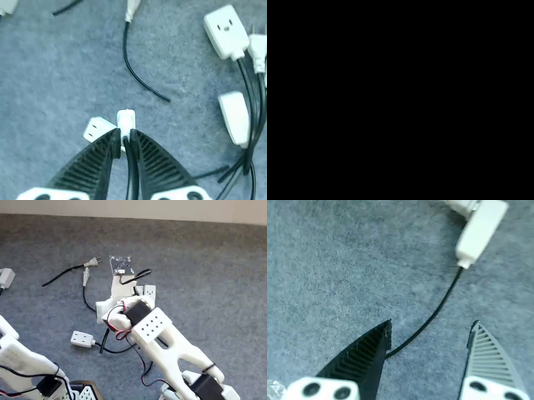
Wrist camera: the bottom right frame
> Out of the point at (321, 390) and the point at (487, 313), which one is the farther away?
a. the point at (487, 313)
b. the point at (321, 390)
a. the point at (487, 313)
> What is the distance between the camera and the point at (349, 253)?
a. 13.0 cm
b. 23.8 cm
b. 23.8 cm
> How far does the point at (287, 275) lie from the point of view of this shot?
a. 12.2 cm
b. 26.7 cm
b. 26.7 cm
> Does the point at (470, 254) appear closer to the camera than the point at (434, 296) in this picture?
a. No
b. Yes
b. Yes
